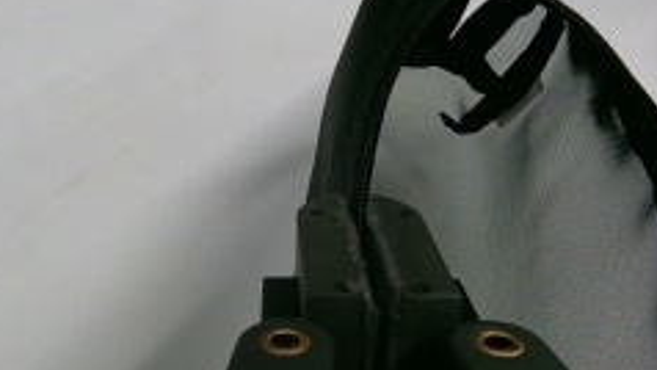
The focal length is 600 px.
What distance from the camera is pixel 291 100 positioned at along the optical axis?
286mm

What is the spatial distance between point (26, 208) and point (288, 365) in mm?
190

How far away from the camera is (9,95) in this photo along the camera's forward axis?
254 millimetres

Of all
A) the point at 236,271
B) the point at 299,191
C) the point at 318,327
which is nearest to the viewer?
the point at 318,327

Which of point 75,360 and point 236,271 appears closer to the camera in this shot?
point 75,360

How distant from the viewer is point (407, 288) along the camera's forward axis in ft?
0.269

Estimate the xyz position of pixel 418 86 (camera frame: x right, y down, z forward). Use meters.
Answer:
(0.037, -0.041, 0.255)

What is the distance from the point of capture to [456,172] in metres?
0.250

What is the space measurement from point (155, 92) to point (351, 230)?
0.652ft

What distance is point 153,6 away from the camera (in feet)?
1.017

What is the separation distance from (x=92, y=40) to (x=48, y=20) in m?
0.026

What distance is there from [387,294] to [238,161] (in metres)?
0.180

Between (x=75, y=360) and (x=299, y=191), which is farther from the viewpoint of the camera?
(x=299, y=191)

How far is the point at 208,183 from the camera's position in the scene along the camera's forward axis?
24.6cm

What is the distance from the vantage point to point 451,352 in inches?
2.88

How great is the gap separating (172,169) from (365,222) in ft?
0.499

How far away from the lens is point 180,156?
9.91 inches

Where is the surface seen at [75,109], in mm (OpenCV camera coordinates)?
(-110, -33, 256)

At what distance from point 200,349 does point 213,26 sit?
177 mm

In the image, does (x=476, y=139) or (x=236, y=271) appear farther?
(x=476, y=139)

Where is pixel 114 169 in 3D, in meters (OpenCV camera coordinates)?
(-0.087, -0.006, 0.240)

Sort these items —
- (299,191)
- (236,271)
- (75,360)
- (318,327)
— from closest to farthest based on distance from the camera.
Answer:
(318,327) → (75,360) → (236,271) → (299,191)

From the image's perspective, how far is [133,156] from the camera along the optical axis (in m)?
0.247
